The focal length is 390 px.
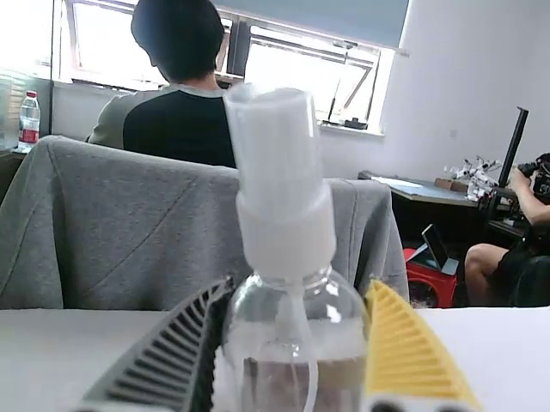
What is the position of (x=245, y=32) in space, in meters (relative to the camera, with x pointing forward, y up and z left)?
(1.967, 0.881, 0.154)

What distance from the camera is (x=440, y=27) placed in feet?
7.138

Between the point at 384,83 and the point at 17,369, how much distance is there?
85.82 inches

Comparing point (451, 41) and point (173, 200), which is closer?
point (173, 200)

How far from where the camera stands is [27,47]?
1468 millimetres

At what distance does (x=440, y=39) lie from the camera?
219.2cm

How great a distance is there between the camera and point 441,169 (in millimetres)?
2382

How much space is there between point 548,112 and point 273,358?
3.027 m

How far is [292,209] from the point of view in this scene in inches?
3.56

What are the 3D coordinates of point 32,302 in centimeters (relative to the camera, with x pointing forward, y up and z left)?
(44.0, -10.9, 27.6)

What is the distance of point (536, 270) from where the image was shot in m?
1.376

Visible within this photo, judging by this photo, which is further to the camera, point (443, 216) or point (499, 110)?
point (499, 110)

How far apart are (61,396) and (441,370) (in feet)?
1.151

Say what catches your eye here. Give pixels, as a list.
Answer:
- clear round bottle [287,335]

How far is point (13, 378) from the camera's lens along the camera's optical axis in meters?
0.340

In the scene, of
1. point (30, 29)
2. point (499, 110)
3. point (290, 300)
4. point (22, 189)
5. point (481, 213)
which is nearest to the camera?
point (290, 300)

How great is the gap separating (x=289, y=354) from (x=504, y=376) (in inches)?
18.61

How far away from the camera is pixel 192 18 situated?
780 mm
